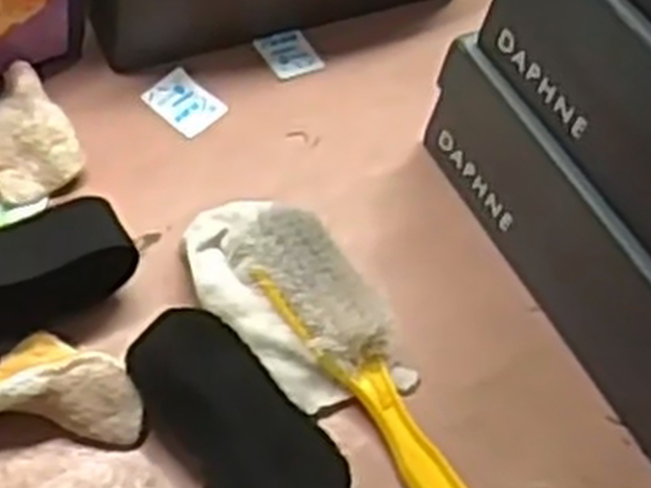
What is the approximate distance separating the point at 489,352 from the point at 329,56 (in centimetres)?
22.3

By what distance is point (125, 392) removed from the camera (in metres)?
0.572

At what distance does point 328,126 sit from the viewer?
2.350 feet

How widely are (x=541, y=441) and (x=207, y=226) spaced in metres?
0.214

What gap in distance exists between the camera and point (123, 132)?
2.283 feet

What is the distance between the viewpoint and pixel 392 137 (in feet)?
2.347

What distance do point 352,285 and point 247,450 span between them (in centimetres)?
11.8

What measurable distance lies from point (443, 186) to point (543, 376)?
125 millimetres

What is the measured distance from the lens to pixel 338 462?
0.567m

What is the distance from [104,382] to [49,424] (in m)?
0.039

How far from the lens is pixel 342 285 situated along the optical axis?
0.614 metres

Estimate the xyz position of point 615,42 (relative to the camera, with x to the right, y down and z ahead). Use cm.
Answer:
(13.4, -9.5, 55.7)

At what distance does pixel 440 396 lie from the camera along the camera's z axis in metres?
0.648

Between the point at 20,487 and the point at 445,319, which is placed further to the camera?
the point at 445,319

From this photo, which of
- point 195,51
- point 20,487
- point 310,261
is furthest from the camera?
point 195,51

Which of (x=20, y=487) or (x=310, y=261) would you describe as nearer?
(x=20, y=487)

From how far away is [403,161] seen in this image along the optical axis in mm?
704

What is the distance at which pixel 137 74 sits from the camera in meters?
0.717

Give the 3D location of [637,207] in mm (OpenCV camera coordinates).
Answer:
(149, -18, 579)

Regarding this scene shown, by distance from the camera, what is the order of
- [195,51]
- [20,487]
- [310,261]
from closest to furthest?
[20,487], [310,261], [195,51]

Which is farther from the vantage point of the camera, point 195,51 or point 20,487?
point 195,51

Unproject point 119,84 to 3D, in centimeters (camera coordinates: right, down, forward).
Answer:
(-13.1, -10.2, 71.3)

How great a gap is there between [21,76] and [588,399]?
37.3 cm
